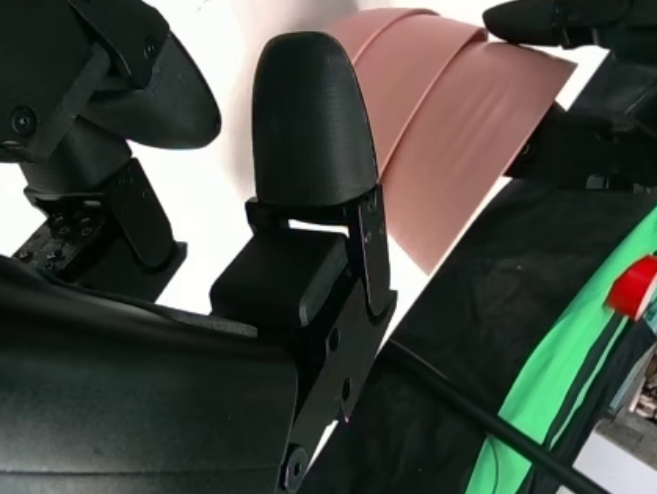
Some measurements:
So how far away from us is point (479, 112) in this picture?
10.4 in
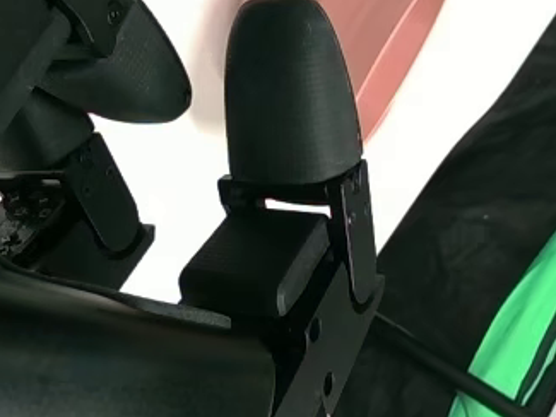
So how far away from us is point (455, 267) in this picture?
35.5 in
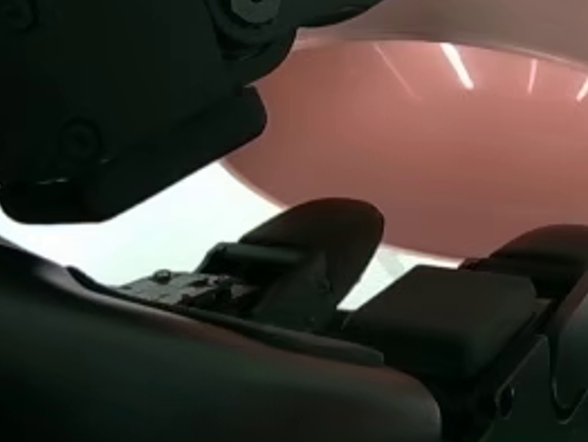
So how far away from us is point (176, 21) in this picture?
3.8 in
